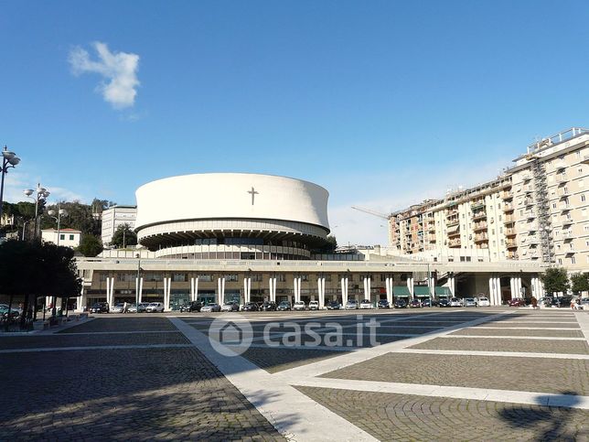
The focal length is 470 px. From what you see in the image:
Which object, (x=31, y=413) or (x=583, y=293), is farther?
(x=583, y=293)

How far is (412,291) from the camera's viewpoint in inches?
3061

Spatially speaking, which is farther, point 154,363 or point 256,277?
point 256,277

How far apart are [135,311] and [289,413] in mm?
57029

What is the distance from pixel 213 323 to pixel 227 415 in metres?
25.1

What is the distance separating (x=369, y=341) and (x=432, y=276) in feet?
212

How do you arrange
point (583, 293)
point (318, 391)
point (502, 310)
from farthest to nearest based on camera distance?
point (583, 293)
point (502, 310)
point (318, 391)

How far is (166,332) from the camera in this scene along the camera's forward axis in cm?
2480

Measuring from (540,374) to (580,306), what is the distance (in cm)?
4864

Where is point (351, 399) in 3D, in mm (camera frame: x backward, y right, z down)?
(-8539, 1039, 3241)

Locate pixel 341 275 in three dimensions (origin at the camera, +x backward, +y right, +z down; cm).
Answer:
(-7694, 771, 899)

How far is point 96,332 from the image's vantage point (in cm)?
2573

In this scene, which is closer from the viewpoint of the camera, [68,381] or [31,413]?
[31,413]

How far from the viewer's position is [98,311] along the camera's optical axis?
204 ft

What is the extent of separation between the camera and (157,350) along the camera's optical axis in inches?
666

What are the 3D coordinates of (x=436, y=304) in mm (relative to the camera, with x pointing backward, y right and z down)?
(-67688, 20487, 11989)

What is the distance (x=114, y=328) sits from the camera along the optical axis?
1156 inches

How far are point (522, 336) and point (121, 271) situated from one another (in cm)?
6103

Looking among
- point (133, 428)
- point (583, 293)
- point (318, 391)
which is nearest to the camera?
point (133, 428)

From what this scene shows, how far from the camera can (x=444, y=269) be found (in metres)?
78.1

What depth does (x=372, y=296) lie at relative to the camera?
78750mm

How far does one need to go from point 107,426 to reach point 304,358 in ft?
25.5

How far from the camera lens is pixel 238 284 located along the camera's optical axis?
7288 centimetres
